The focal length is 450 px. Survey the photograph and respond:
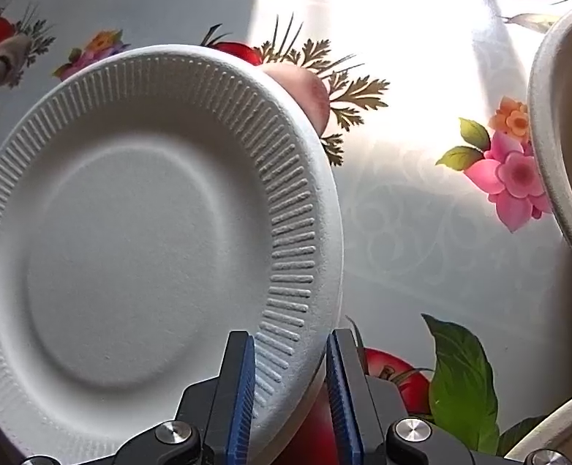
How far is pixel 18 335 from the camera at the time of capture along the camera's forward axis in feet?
0.54

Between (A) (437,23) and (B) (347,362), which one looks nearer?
(B) (347,362)

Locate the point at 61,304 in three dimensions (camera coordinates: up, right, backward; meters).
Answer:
(-0.029, -0.091, -0.165)

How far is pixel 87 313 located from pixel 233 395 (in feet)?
0.31

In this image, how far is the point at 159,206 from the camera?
165 millimetres

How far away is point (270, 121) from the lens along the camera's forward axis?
0.15 meters

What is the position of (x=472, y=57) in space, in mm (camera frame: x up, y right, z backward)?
(78, 83, -178)

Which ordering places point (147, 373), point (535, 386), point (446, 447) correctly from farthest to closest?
point (147, 373) > point (535, 386) > point (446, 447)

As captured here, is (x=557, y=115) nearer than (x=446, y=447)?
No

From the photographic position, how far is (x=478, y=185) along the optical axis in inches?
6.10

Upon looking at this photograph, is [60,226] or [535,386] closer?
[535,386]

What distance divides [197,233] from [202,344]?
1.54 inches

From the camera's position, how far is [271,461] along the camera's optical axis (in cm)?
12.5

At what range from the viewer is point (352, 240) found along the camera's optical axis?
0.524 feet

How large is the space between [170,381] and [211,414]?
6.1cm

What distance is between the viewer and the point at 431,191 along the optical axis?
0.521ft

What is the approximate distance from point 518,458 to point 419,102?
140 mm

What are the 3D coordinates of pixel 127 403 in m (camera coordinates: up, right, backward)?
(-0.060, -0.056, -0.144)

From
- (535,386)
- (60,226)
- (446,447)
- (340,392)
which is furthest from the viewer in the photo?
(60,226)

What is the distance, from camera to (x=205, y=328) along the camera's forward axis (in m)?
0.14

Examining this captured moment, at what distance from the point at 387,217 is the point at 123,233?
0.10m

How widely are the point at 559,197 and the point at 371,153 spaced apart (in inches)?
3.37

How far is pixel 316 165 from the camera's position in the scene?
0.14m
